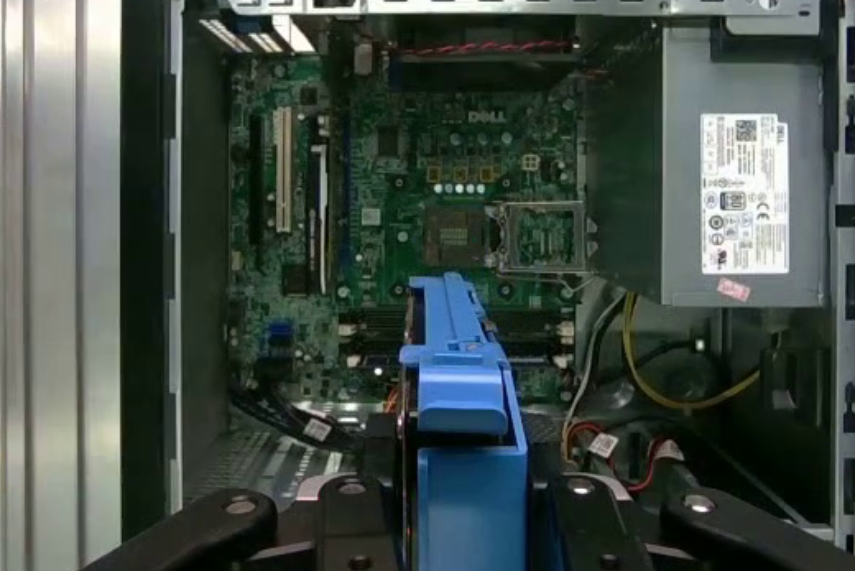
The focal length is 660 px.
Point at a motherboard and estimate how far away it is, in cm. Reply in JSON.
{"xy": [370, 185], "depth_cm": 45.8}
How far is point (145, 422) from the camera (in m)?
0.302
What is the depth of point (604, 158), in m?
0.419
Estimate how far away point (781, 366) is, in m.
0.321
